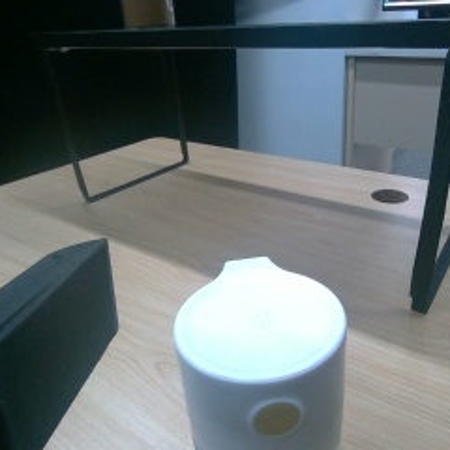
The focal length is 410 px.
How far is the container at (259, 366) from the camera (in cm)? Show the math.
Physical size ≈ 6.0 cm
Edge pixels: (177, 353), (344, 353)
Size in the image = 344 - 177 = 167 px
Depth = focal length * physical size / size in the image = 410 * 6.0 / 167 = 14.7 cm
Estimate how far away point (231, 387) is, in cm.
13.3
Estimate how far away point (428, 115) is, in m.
1.66
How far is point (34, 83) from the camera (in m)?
1.15
